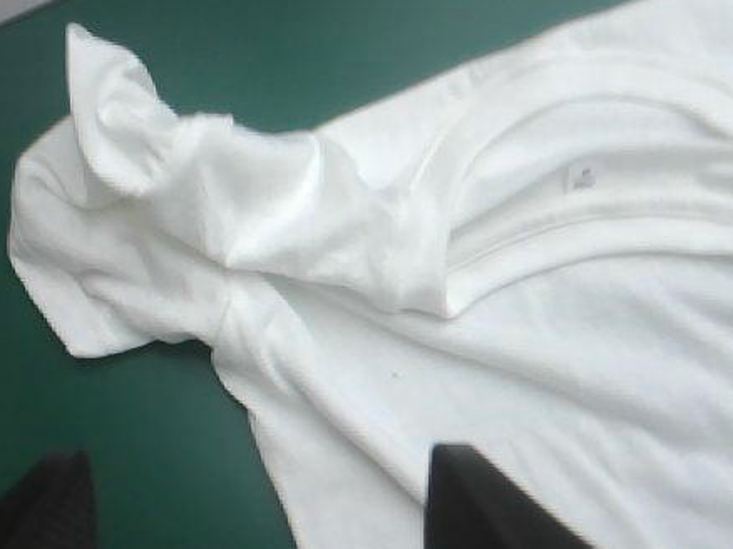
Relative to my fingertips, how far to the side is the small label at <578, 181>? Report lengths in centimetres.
14.4 cm right, approximately.
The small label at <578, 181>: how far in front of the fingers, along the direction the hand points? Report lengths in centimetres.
25.9 cm ahead.
